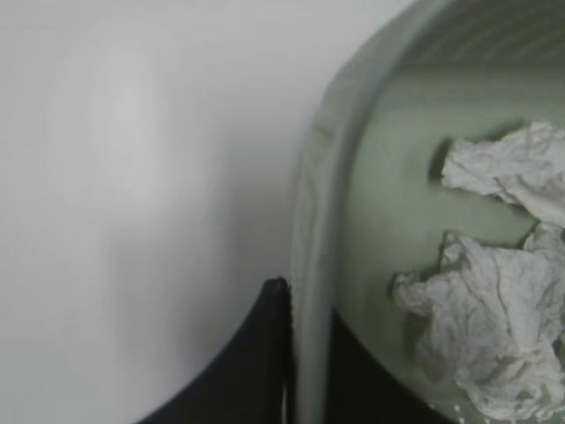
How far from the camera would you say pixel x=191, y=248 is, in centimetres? 18.8 centimetres.
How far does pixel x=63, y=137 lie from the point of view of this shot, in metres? 0.172 metres.
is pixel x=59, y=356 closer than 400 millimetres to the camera Yes.
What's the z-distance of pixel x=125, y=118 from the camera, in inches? 6.9 inches.
